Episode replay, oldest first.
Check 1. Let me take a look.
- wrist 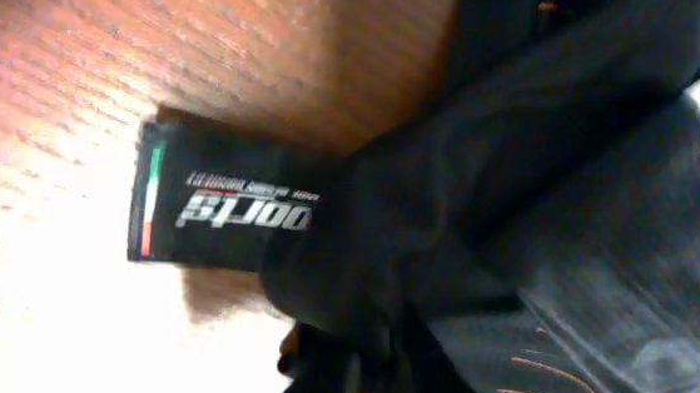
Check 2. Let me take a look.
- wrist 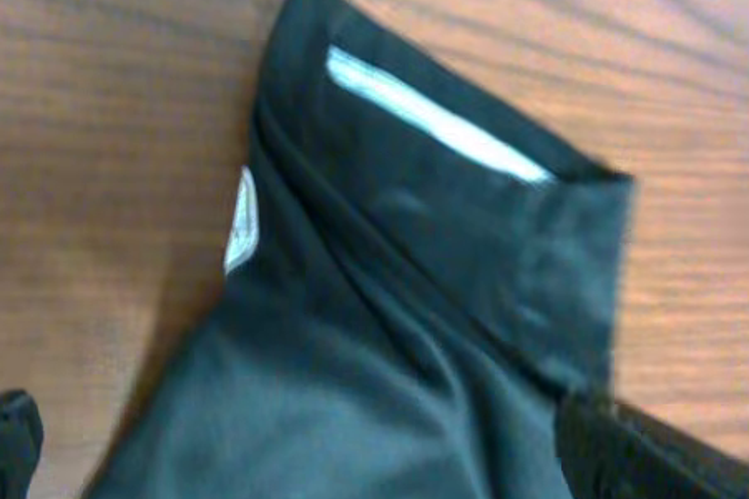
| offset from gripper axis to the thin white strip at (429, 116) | Right by 44 millimetres, then up by 25 millimetres |
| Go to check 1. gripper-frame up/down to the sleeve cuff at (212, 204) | Up by 29 millimetres |
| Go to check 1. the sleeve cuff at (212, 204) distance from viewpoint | 84 millimetres |
